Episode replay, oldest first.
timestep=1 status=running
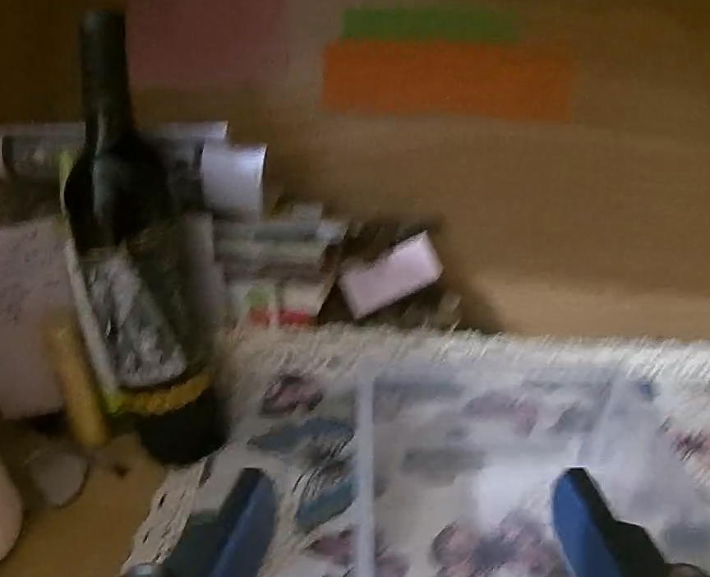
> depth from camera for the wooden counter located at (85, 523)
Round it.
27 cm.
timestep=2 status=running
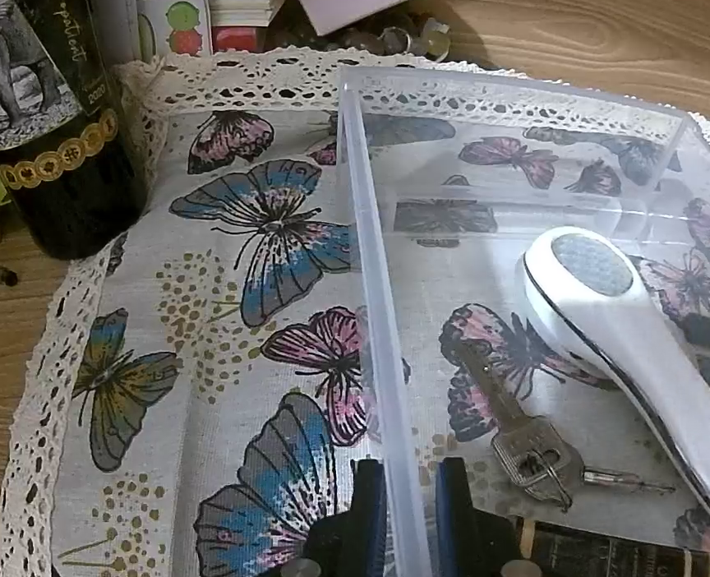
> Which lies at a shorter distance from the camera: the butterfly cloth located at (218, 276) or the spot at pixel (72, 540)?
The spot at pixel (72, 540).
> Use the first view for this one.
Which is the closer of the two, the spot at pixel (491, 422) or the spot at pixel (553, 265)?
The spot at pixel (491, 422).
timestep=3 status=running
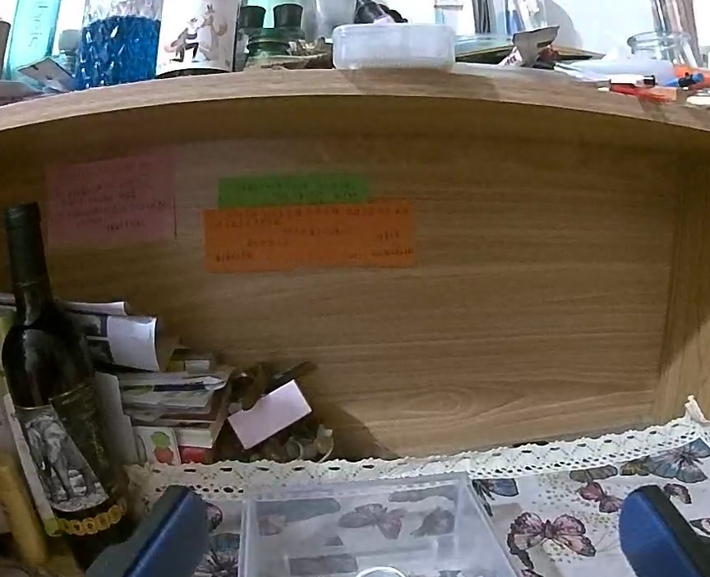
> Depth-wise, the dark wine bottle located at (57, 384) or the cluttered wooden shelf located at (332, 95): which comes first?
The cluttered wooden shelf.
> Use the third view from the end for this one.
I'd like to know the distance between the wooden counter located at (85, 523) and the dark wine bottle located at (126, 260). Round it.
17 cm.
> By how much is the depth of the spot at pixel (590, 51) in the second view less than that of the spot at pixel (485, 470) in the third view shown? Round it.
11 cm.
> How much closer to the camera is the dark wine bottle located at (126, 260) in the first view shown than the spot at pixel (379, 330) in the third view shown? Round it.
25 cm.
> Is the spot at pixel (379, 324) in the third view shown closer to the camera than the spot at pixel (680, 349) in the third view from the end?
Nope.
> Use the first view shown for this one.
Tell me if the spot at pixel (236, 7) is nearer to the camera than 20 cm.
Nope.
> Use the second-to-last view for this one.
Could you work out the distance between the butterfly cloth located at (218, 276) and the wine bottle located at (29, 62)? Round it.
13 cm.
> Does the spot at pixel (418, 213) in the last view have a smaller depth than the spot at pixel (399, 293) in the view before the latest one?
Nope.
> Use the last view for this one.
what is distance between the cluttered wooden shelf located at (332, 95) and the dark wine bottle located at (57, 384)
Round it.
26 cm.
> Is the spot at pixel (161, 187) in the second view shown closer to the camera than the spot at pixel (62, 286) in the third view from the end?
Yep.
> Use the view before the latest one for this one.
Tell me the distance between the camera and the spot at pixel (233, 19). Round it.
23 cm.
